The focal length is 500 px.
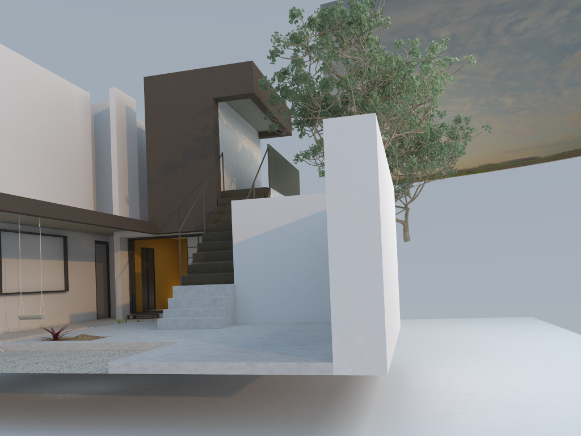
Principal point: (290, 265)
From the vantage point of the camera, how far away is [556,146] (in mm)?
18500

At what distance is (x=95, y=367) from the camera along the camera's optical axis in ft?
18.2

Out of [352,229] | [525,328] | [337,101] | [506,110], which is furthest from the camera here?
[506,110]

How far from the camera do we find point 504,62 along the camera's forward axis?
1973 cm

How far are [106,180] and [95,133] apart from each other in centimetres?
134

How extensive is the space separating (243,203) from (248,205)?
0.35 feet

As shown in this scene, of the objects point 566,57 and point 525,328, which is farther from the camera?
point 566,57

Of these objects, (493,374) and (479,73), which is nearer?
(493,374)

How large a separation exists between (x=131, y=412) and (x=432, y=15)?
21.3 meters

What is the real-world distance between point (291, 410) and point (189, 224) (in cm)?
679

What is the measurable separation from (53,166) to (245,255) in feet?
18.3

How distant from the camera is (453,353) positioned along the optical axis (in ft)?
30.9

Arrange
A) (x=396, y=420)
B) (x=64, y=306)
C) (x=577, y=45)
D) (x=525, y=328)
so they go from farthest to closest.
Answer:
1. (x=577, y=45)
2. (x=525, y=328)
3. (x=64, y=306)
4. (x=396, y=420)

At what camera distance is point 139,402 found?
6.57 metres

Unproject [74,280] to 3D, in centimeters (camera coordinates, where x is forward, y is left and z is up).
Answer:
(1195, 515, -37)

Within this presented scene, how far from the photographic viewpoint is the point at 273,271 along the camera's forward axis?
29.2ft

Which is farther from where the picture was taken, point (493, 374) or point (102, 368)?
point (493, 374)

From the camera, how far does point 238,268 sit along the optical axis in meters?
9.07

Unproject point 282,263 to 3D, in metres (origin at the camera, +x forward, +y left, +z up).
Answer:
(8.87, 0.15, 0.03)

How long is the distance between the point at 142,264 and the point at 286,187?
4.39 metres

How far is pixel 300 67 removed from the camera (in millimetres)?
10642

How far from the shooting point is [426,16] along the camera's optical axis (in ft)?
70.6

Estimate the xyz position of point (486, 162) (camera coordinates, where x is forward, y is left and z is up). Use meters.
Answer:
(20.16, -7.89, 4.16)
